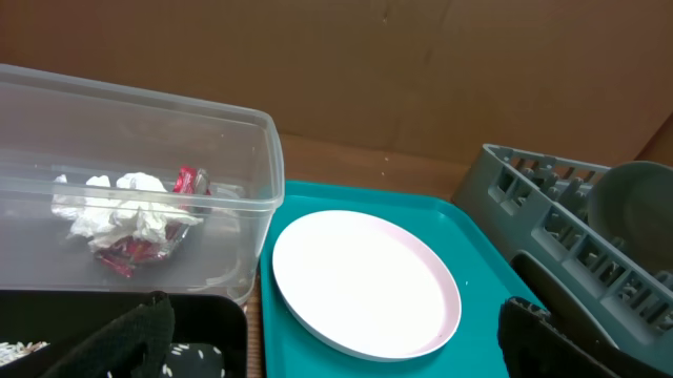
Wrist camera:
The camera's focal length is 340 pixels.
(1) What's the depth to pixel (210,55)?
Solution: 52.1 cm
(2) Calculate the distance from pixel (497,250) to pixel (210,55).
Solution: 50.8 cm
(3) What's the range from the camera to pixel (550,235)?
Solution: 40.7 cm
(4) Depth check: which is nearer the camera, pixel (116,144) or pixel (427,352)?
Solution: pixel (427,352)
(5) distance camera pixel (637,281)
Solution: 32.0 cm
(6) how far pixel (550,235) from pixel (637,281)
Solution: 9.7 cm
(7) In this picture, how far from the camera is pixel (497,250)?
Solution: 46.5 cm
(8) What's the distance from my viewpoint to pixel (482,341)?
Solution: 32.0 cm
